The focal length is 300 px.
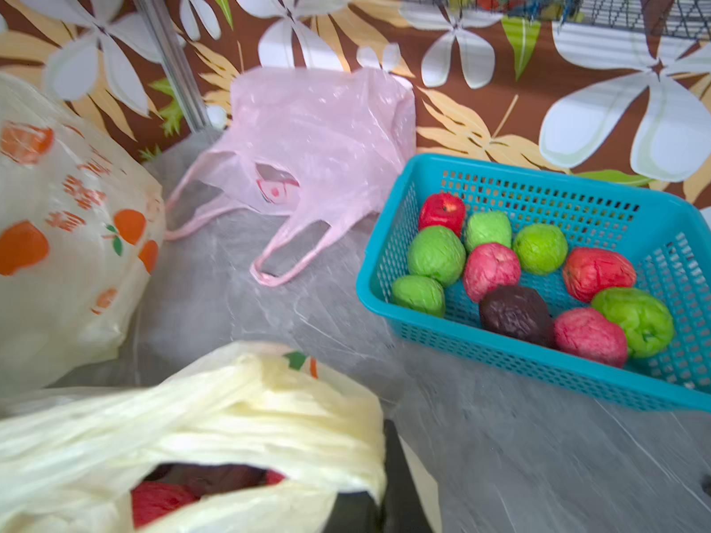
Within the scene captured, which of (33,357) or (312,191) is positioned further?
(312,191)

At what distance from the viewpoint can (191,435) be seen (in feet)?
0.262

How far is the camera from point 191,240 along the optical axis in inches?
19.35

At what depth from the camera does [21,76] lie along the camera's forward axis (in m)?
0.500

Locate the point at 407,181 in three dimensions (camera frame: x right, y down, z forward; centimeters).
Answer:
(6.9, -10.3, 38.6)

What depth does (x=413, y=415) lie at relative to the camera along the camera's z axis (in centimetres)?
31.3

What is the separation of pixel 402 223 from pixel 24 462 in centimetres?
34.4

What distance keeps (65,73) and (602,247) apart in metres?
0.896

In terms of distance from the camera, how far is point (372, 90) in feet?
1.379

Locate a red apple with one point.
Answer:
[156,501]

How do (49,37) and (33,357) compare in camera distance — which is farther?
(49,37)

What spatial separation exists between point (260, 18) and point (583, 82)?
0.503 metres

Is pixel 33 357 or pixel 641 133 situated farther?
pixel 641 133

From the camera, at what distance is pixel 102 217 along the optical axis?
0.363 metres

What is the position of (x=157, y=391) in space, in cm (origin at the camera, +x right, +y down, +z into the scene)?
(-5.2, 3.1, 8.2)

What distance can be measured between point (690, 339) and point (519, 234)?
0.195 m

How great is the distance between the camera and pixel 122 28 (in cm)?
58.4

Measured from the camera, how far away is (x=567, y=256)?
0.376m
